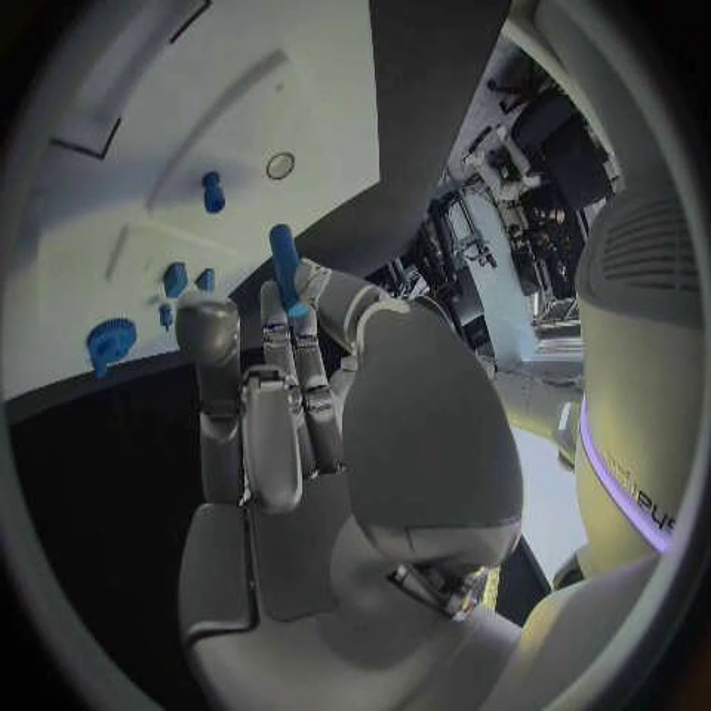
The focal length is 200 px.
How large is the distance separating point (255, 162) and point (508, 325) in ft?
10.018

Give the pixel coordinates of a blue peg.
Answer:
(283, 265)

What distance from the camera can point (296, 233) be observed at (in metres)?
0.223

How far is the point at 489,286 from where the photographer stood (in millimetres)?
2220

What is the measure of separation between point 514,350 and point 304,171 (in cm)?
311.6

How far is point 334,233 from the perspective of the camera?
0.278 m

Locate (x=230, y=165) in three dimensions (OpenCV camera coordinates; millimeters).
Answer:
(-78, -97, 93)

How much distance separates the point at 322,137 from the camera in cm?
11.7

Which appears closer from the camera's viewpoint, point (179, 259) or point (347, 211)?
point (179, 259)

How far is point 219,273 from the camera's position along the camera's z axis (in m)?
0.194

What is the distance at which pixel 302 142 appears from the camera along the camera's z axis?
113 mm

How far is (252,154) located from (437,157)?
23.2cm

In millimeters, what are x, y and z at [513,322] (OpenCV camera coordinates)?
(2197, -340, 2182)

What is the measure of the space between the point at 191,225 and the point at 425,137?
23.7cm

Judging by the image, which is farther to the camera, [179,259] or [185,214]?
[179,259]

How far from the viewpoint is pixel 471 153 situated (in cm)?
142.2

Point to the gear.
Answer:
(107, 341)

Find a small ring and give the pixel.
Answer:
[280,166]

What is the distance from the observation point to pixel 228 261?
187 mm
